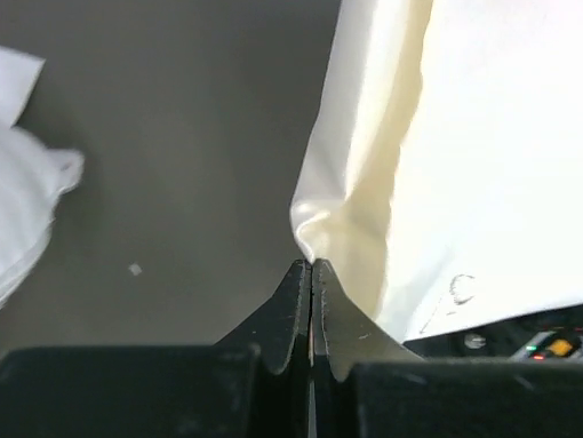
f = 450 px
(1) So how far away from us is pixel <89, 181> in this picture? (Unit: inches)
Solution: Roughly 11.9 inches.
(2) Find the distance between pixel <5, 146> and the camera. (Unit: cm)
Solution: Somewhere near 22.2 centimetres.
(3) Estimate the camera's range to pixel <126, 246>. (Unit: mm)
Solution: About 302 millimetres from the camera.
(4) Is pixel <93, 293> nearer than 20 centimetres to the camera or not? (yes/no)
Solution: no
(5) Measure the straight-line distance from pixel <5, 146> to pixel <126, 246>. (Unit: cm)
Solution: Just about 10.1 centimetres.
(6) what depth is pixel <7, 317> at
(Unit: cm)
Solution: Looks like 27.0 centimetres.
